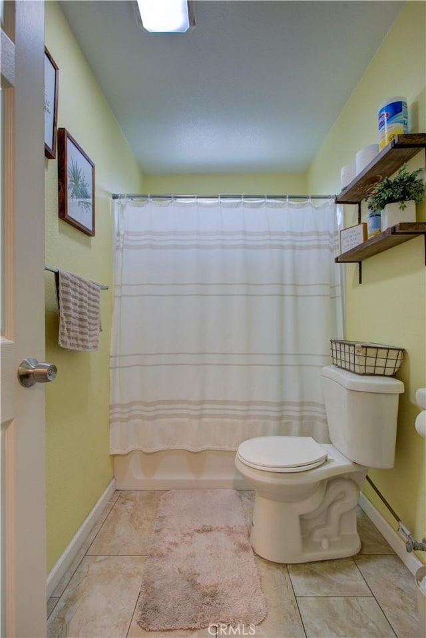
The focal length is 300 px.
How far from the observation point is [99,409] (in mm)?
1714

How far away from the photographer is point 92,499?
1.58 metres

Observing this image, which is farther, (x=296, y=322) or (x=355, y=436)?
(x=296, y=322)

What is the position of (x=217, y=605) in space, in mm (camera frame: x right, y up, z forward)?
(16, -1069, 1115)

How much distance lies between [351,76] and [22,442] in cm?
217

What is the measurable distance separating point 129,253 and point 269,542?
1724 millimetres

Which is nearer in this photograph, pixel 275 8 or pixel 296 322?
pixel 275 8

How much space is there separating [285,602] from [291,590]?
0.07 m

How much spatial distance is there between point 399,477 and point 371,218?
47.3 inches

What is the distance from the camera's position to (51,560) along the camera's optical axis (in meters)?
1.18

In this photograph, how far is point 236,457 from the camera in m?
1.45

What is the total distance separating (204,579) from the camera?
1228 mm

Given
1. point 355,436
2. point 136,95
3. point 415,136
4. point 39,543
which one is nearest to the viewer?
point 39,543

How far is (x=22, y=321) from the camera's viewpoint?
0.68m

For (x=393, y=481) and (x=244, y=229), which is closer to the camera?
(x=393, y=481)

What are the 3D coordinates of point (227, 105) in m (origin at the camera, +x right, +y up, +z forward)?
(0.09, 1.29, 1.80)

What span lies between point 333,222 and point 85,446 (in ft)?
6.43

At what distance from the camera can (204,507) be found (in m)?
1.73

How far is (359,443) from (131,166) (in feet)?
7.65

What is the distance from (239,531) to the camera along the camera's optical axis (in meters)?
1.53

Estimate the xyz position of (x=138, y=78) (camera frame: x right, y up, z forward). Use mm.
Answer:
(-399, 1294, 1606)

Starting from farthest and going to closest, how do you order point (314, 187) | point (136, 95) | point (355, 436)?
point (314, 187) > point (136, 95) > point (355, 436)

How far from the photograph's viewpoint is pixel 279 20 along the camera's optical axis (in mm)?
1317
